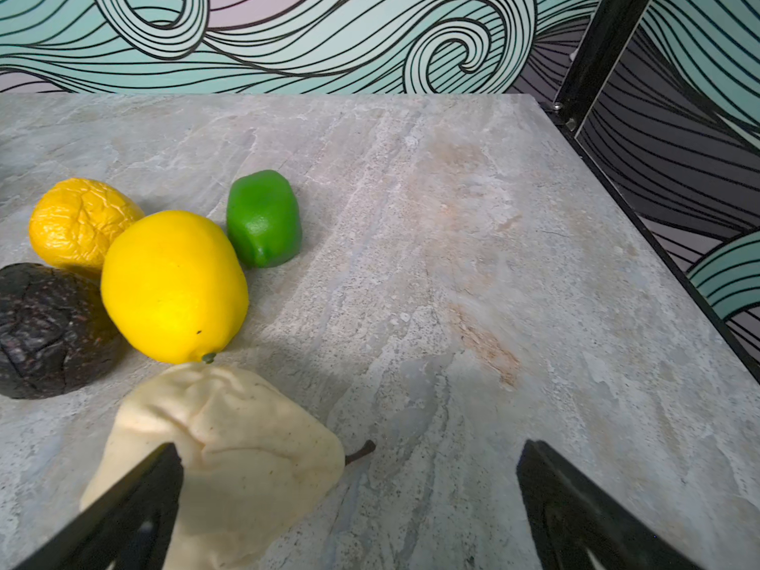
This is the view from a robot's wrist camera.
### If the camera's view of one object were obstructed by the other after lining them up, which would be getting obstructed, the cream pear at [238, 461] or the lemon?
the lemon

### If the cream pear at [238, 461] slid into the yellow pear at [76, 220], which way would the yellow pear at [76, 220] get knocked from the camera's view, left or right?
left

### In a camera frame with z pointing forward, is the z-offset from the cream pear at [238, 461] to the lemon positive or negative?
positive

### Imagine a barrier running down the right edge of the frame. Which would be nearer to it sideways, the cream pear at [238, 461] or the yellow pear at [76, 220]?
the cream pear

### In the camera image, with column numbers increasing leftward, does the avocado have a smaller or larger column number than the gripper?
larger

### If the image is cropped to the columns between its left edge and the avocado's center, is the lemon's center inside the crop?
no

